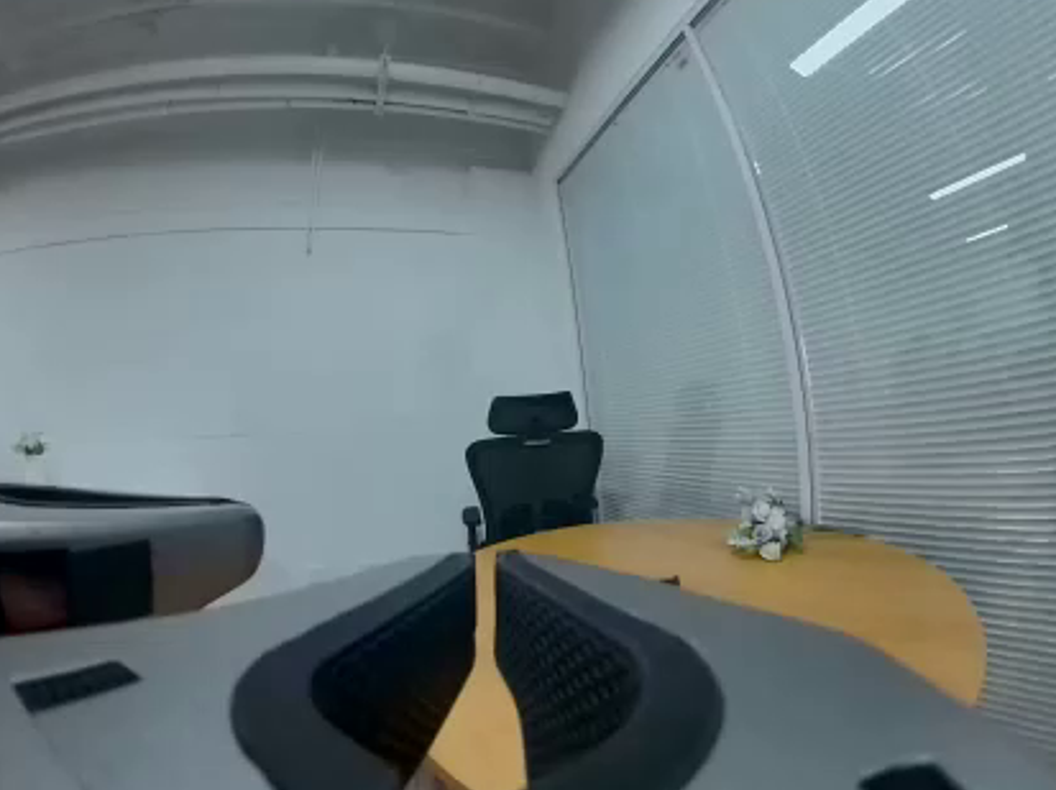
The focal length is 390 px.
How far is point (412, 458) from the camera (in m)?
1.807
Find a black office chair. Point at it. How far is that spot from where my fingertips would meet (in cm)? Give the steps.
Where the fingertips would meet: at (461, 548), depth ~ 10.7 cm
Black office chair: at (538, 461), depth ~ 137.7 cm
Ahead = object depth - fingertip depth = 137.7 - 10.7 = 127.0 cm
Right of the fingertips ~ 20.0 cm
Down from the fingertips ~ 29.3 cm
Total distance = sqrt(ahead**2 + right**2 + down**2) = sqrt(127.0**2 + 20.0**2 + 29.3**2) = 131.9 cm
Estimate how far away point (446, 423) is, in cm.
187.7
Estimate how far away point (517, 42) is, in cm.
206.9
